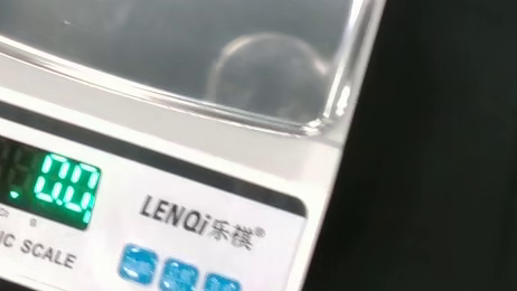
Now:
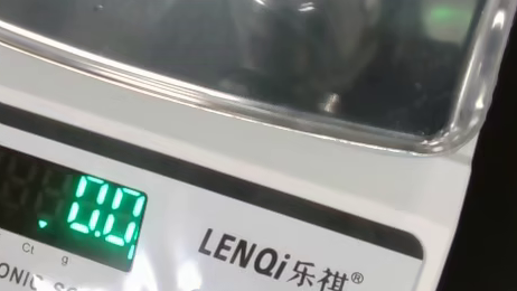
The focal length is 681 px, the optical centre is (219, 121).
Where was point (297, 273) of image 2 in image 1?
[215, 229]
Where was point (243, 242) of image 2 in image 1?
[175, 206]
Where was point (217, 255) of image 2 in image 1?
[155, 216]
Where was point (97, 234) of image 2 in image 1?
[59, 202]
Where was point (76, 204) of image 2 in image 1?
[42, 178]
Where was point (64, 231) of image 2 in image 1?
[31, 199]
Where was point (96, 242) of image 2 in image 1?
[58, 208]
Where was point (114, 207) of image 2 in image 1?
[73, 181]
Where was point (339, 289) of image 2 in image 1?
[247, 241]
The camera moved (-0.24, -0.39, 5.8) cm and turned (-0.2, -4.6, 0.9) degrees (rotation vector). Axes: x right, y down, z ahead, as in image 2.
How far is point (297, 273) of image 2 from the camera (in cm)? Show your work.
Same point in image 1: (215, 229)
Lens distortion: small
With the camera's turn undone = (215, 229) rotated by (0.2, 4.6, -0.9) degrees = (271, 226)
Disparity in y = 226 − 273 = -47 px
Pixels from centre = 226 − 121 = 105 px
Depth = (focal length × move down − pixels from centre × move ahead) ÷ disparity = (681 × (-0.39) − 105 × 5.8) ÷ (-47) = (-265.59 − 609) ÷ (-47) = -874.59 ÷ (-47) = 18.6 cm
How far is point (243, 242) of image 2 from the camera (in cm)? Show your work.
Same point in image 1: (175, 206)
Lens distortion: small
With the camera's turn undone = (175, 206) rotated by (0.2, 4.6, -0.9) degrees = (231, 204)
Disparity in y = 204 − 242 = -38 px
Pixels from centre = 204 − 121 = 83 px
Depth = (focal length × move down − pixels from centre × move ahead) ÷ disparity = (681 × (-0.39) − 83 × 5.8) ÷ (-38) = (-265.59 − 481.4) ÷ (-38) = -746.99 ÷ (-38) = 19.7 cm
